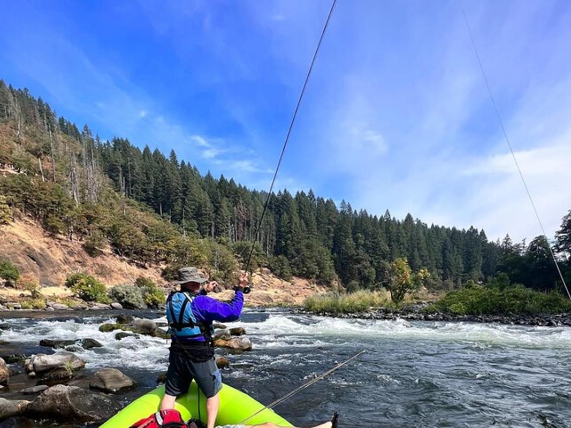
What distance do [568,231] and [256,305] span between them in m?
50.4

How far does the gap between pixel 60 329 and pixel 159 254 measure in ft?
158

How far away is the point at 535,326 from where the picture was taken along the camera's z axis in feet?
63.2

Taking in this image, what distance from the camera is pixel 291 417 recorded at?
6510 millimetres

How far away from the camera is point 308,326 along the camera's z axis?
21.1 metres

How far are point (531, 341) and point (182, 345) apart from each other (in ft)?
51.3

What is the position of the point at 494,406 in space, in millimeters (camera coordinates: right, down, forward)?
(3852, 3553, 6989)

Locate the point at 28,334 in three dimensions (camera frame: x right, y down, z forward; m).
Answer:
(-10.10, 4.75, 15.21)

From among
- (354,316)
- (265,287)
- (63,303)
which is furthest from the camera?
(265,287)

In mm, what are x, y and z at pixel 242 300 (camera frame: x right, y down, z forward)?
(-487, 987, 4375)

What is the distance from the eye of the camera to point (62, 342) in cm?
1247

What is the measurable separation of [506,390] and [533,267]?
59.1 metres

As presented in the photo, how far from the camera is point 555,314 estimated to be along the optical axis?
2271 cm

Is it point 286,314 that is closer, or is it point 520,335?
point 520,335

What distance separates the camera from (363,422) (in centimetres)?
632

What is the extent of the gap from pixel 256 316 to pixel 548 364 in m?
21.6

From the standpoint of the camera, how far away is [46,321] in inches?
783

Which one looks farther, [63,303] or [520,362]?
[63,303]

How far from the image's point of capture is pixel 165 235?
218ft

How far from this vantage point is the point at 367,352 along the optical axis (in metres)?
13.0

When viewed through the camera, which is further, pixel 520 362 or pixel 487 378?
pixel 520 362

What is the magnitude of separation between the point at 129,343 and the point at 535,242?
6324 cm

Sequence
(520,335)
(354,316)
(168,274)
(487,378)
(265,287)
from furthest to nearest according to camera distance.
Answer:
(265,287), (168,274), (354,316), (520,335), (487,378)
